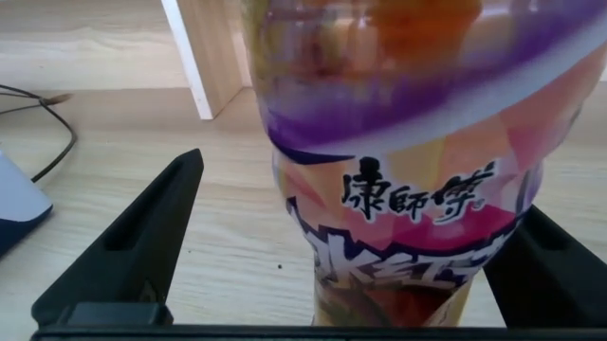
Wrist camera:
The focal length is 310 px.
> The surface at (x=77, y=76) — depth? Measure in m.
0.514
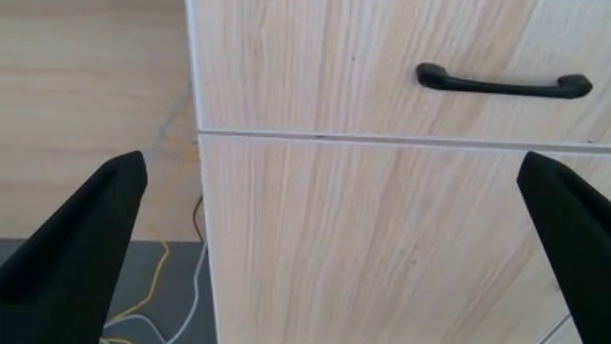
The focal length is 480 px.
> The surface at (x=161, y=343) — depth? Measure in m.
1.035
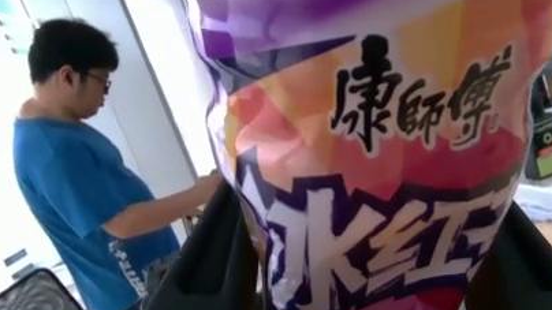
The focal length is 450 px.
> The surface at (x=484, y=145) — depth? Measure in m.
0.063
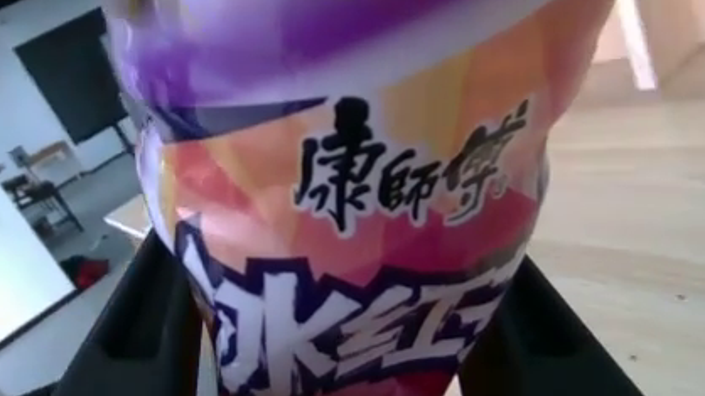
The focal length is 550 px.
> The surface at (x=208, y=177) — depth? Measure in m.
0.062
